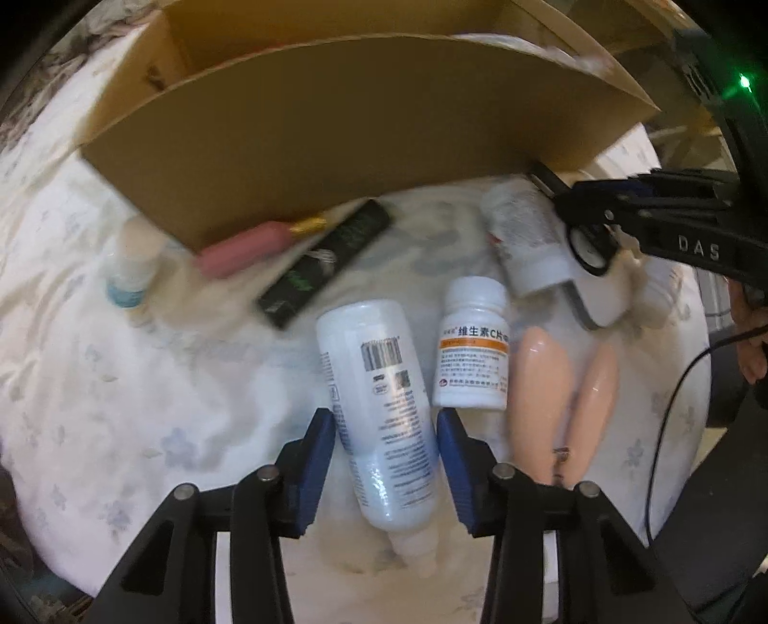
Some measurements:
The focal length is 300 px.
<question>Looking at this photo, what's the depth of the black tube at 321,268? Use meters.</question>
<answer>0.139</answer>
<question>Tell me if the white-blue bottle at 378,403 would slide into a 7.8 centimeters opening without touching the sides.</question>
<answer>yes</answer>
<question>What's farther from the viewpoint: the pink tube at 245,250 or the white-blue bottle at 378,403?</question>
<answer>pink tube</answer>
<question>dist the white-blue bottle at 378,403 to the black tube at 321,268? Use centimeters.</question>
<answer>7.3</answer>
